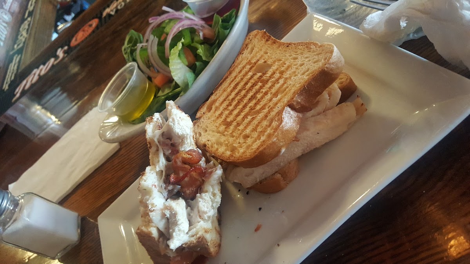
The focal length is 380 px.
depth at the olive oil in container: 35.5 cm
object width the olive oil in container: 4.9 cm
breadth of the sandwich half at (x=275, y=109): 8.8 cm
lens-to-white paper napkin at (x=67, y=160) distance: 39.5 cm
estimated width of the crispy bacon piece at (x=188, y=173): 2.6 cm
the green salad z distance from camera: 35.0 cm
